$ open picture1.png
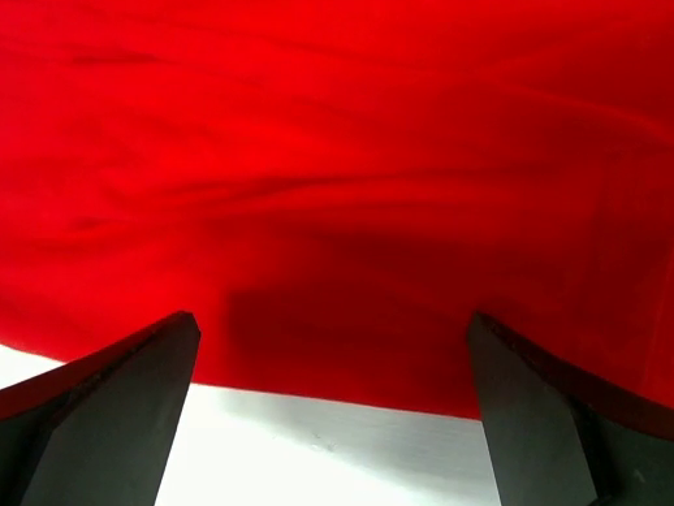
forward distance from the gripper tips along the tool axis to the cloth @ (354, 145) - 0.033m
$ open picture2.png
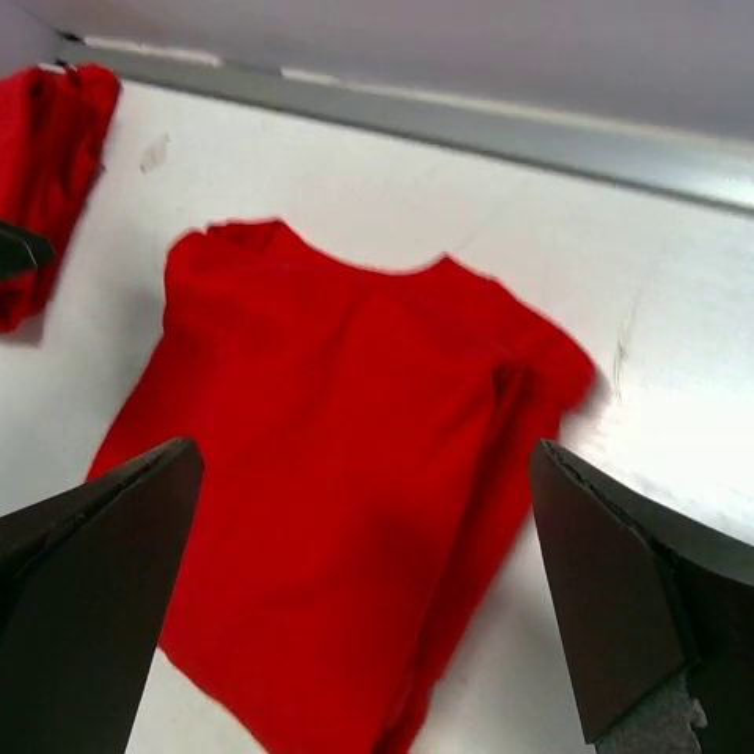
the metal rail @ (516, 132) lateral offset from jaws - 0.067m to the right
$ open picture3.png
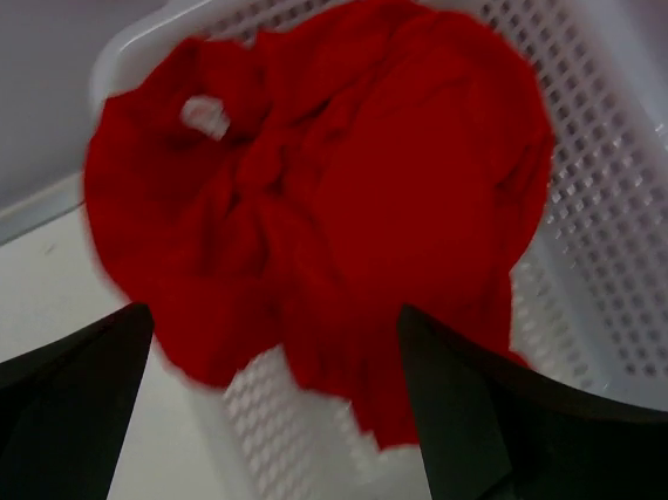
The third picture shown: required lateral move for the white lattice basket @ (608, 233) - right
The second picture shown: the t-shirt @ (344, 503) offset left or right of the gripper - 0.013m to the left
